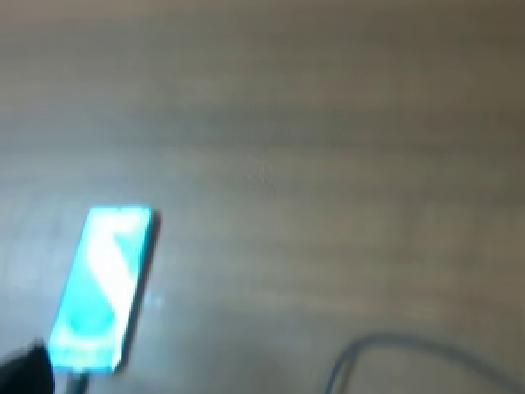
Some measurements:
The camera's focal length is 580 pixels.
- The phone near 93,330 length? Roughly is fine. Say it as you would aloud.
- one hundred forty-nine millimetres
